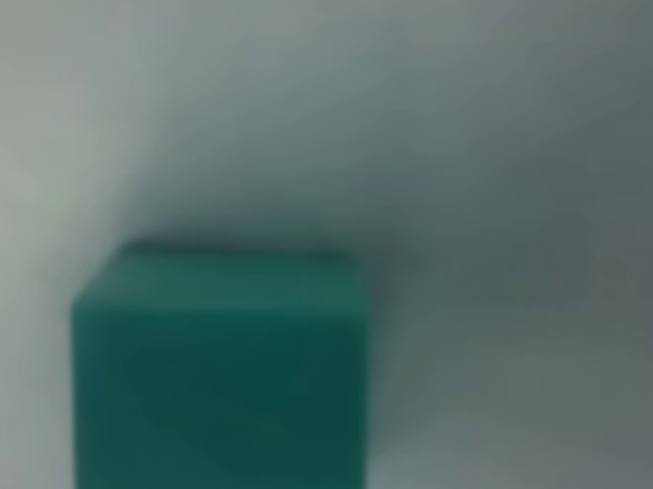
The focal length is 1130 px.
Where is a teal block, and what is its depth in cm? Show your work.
Position in the image: (222, 415)
Endpoints: (73, 412), (366, 417)
Size in the image = sqrt((366 - 73)^2 + (417 - 412)^2) = 293 px
Actual size ≈ 3.9 cm
Depth = focal length * actual size / size in the image = 1130 * 3.9 / 293 = 15.0 cm
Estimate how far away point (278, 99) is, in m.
0.181
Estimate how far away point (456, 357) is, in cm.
18.7
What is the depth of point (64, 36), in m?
0.180
